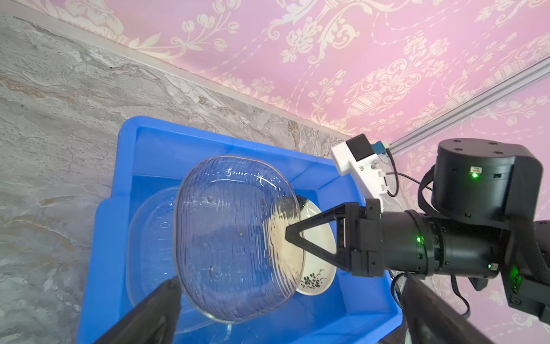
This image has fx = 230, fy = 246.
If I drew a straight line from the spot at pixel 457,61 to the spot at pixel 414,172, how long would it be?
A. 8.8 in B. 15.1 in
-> B. 15.1 in
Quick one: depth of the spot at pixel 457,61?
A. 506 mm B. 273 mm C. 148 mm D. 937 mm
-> A. 506 mm
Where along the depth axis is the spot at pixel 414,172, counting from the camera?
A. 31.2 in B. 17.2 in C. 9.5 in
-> A. 31.2 in
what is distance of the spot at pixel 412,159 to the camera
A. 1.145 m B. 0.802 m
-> B. 0.802 m
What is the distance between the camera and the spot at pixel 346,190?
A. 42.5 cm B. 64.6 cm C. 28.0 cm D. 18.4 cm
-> A. 42.5 cm
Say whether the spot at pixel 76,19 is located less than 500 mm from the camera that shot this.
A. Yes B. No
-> A. Yes
